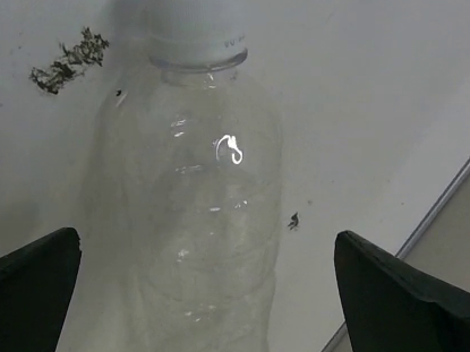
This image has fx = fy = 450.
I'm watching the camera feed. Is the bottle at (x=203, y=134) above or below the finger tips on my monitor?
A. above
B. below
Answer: A
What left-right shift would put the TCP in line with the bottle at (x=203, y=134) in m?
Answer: 0.003 meters left.
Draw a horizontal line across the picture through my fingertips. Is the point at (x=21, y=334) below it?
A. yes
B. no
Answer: A
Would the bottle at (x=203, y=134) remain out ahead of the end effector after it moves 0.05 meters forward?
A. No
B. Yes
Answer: B
